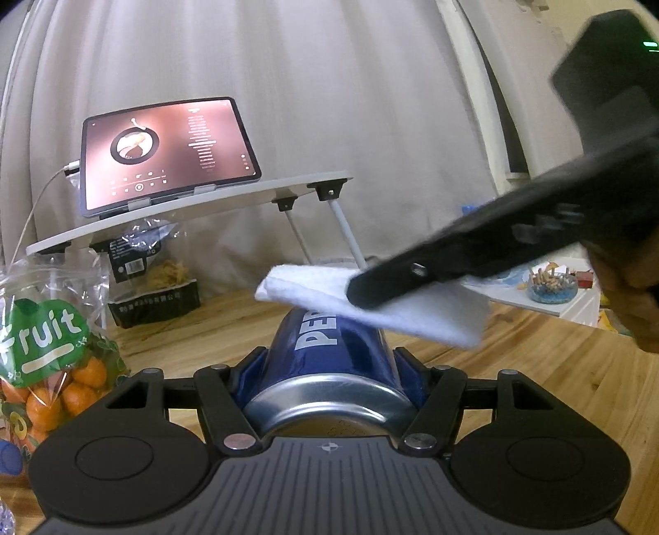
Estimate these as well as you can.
Query: Tell me which of point (x=241, y=77) and point (x=85, y=255) sits nearer to the lens.
Result: Point (x=85, y=255).
Query: quick check: point (x=111, y=454) or point (x=305, y=24) closer to cam?
Result: Point (x=111, y=454).
Query: Is point (x=163, y=362) more distant from the camera than 0.18 m? Yes or no?
Result: Yes.
Query: So how far away from us is point (x=170, y=388) in this picture? Round it.
Result: About 0.09 m.
Query: What distance is point (x=213, y=412) from the camera at? Round it.
Result: About 0.07 m.
Query: how far apart point (x=241, y=77) and point (x=163, y=362)
Round it.
Result: About 0.68 m.
